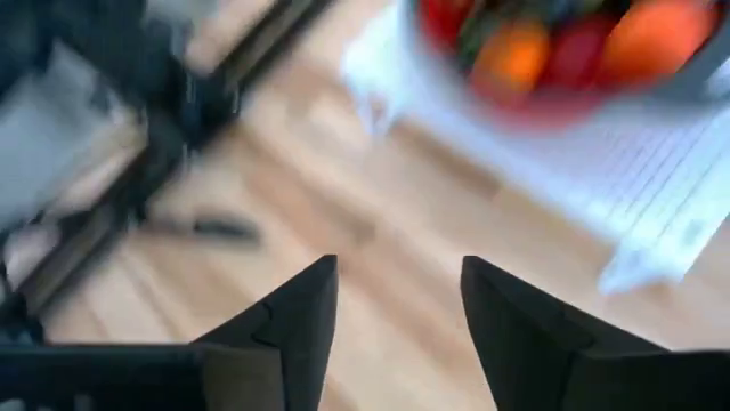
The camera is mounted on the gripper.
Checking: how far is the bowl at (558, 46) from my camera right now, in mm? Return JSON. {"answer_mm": 236}
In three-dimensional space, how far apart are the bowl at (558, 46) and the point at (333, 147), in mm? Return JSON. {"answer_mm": 302}
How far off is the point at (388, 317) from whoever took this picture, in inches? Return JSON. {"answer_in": 15.9}
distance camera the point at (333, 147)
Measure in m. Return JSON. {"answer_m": 0.487}
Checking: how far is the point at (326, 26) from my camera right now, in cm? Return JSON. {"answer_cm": 55.6}
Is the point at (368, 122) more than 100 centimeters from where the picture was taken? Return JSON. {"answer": false}
